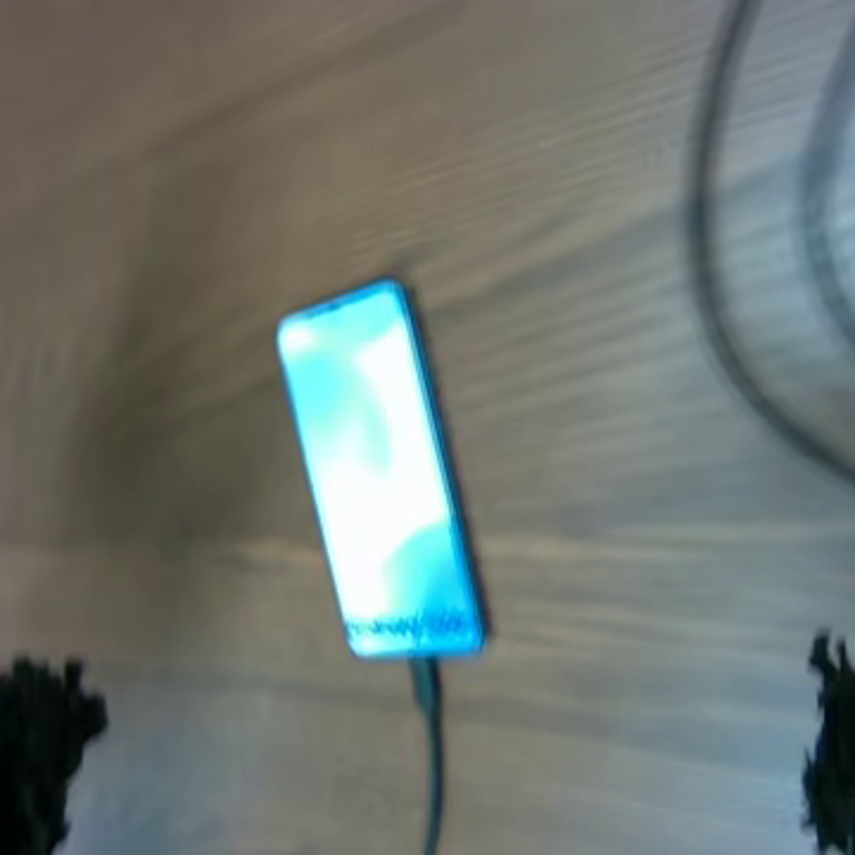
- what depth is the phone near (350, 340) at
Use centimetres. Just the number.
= 33.3
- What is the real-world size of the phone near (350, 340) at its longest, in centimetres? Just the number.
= 15.8
